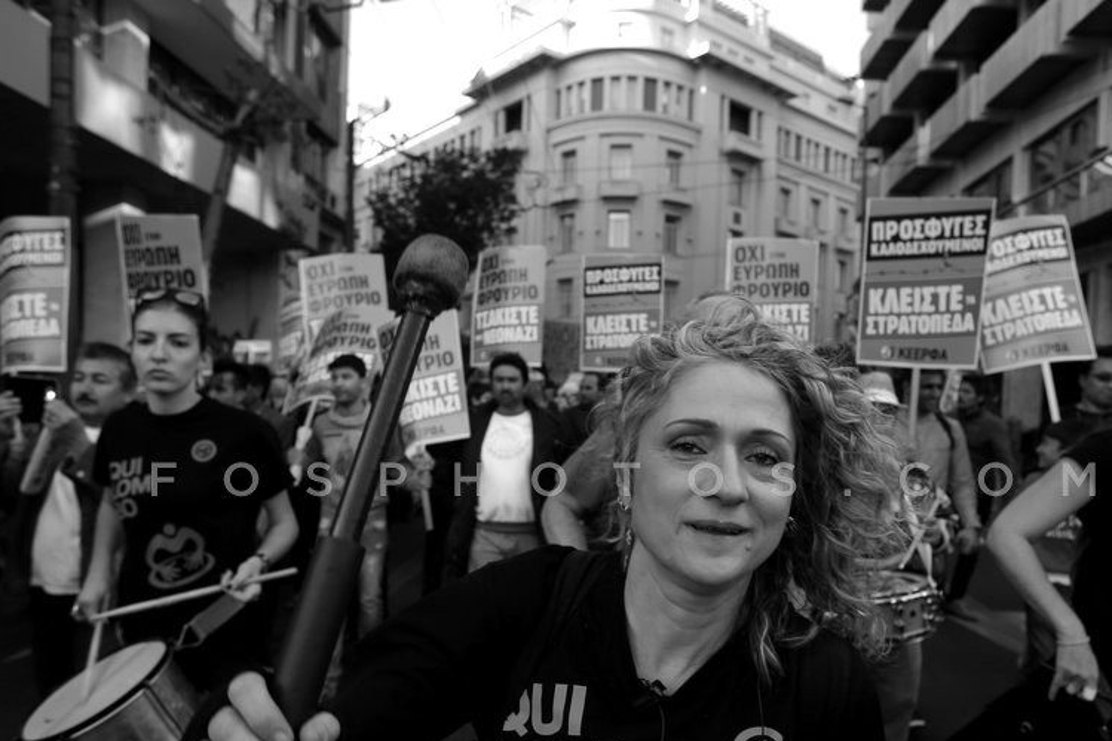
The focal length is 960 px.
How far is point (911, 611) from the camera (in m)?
3.906
